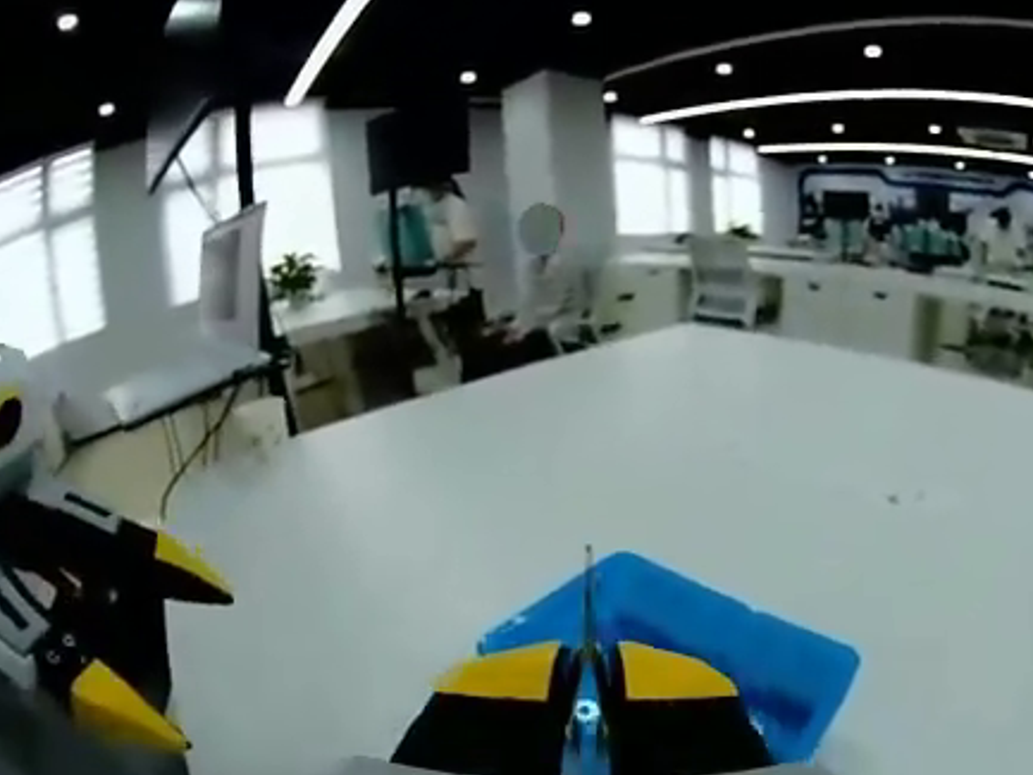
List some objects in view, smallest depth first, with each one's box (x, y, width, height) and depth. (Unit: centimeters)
1. black monitor: [367, 98, 103, 98]; 166.6 cm
2. white cabinet: [847, 279, 69, 81]; 219.8 cm
3. white office chair: [413, 308, 47, 88]; 241.9 cm
4. white cabinet: [778, 277, 76, 69]; 249.1 cm
5. green leafy plant: [267, 253, 53, 47]; 271.3 cm
6. white office chair: [689, 236, 70, 93]; 293.3 cm
7. white cabinet: [594, 265, 91, 74]; 350.7 cm
8. black monitor: [916, 186, 36, 33]; 418.8 cm
9. black monitor: [821, 191, 50, 31]; 477.6 cm

